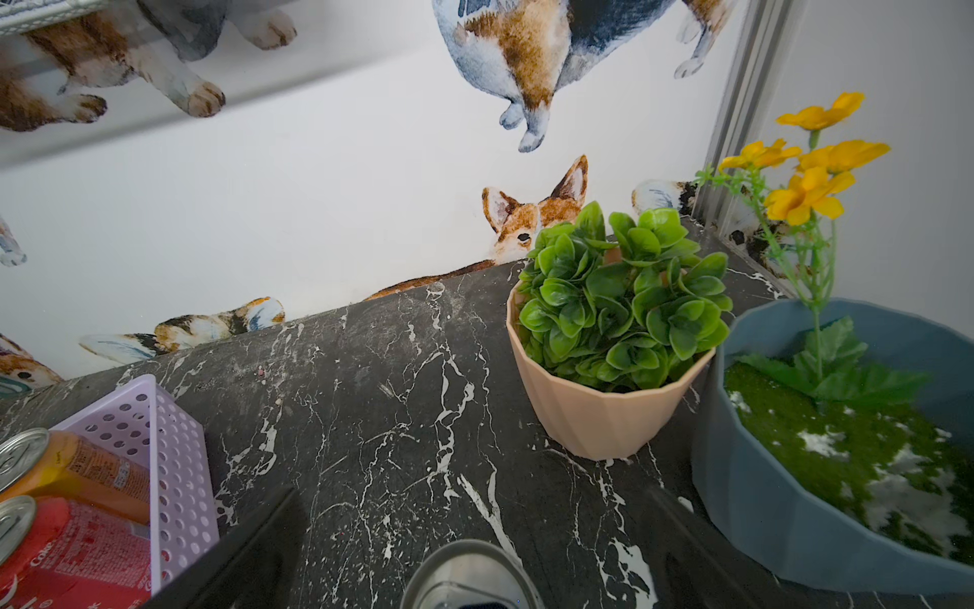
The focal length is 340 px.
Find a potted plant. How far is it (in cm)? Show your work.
Pixel: (617, 328)
Opposite edges: (528, 264), (693, 380)
Apparent size = sqrt((693 - 528)^2 + (380 - 264)^2) = 202 px
True size: about 12.6 cm
Distance = focal length * true size / apparent size = 340 * 12.6 / 202 = 21.2 cm
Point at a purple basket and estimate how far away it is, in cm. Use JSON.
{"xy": [137, 424], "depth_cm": 35.7}
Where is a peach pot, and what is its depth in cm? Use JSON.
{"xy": [603, 426], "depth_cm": 22.3}
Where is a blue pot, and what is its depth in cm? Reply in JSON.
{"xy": [813, 546], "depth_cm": 16.1}
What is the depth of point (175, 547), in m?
0.254
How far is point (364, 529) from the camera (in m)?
0.289
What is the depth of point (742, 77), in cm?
38.5
